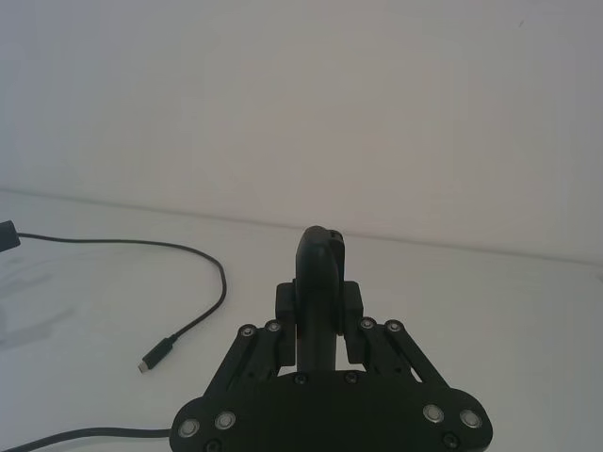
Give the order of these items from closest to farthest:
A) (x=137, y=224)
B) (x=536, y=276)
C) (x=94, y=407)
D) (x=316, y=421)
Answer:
(x=316, y=421), (x=94, y=407), (x=536, y=276), (x=137, y=224)

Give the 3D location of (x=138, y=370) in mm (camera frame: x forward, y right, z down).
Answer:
(294, -132, 116)

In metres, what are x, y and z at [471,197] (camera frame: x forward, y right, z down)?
(0.520, 0.237, -0.040)

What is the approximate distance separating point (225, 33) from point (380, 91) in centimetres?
23.0

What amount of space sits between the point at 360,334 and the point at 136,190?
25.20 inches

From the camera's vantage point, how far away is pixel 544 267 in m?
0.431

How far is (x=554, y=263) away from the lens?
1.443ft

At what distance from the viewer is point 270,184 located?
0.600 meters

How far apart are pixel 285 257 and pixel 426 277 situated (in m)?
0.160

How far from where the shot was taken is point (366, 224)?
1.926 feet

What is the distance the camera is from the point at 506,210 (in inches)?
20.10

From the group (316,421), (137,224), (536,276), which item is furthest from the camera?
(137,224)

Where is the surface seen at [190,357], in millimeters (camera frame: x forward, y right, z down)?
(307, -94, 110)

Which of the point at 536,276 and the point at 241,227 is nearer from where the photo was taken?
the point at 536,276

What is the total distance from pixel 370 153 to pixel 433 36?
0.542 ft

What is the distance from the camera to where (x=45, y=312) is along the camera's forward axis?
347 mm

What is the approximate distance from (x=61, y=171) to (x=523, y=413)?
80.8cm

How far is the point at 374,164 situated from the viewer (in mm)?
540

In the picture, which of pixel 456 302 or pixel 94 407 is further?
pixel 456 302

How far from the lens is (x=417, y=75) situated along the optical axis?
1.553 feet

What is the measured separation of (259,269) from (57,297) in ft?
0.664

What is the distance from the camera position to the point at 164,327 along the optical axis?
1.091 ft

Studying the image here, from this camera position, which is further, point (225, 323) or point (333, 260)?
point (225, 323)
